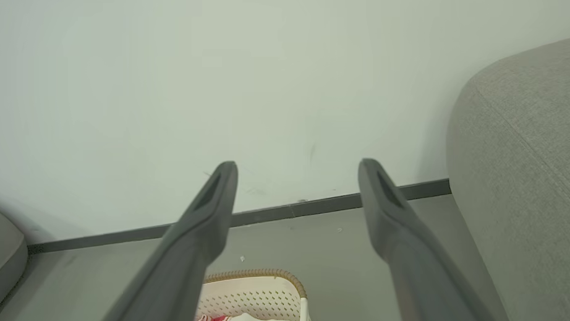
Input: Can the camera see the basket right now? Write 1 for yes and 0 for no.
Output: 1
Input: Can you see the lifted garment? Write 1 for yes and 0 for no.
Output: 0
